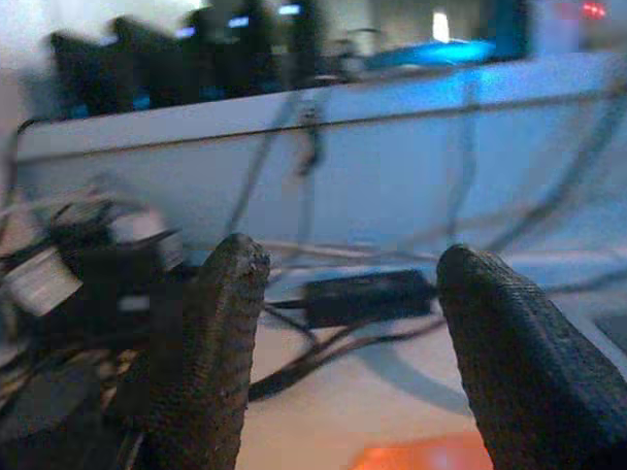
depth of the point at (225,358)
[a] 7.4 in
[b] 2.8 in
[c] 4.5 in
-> b
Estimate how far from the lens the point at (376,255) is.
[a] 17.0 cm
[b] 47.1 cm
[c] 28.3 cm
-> b
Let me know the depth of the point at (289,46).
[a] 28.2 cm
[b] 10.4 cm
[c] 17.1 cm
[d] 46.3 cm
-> d
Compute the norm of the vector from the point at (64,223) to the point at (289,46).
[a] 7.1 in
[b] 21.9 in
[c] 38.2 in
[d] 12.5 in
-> d
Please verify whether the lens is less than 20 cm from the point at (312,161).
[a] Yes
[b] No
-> b
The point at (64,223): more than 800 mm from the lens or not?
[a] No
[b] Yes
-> a
